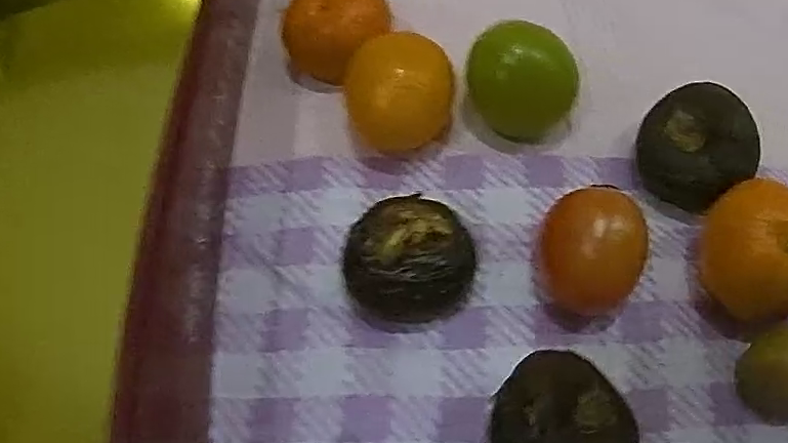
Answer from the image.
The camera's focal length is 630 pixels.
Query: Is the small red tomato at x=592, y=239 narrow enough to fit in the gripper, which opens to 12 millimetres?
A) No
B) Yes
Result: A
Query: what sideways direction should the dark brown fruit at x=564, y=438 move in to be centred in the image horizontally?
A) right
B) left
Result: B
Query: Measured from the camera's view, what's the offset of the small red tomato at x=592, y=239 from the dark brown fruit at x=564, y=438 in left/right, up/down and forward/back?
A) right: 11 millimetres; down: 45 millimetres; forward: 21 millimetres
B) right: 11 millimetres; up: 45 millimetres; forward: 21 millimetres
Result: B
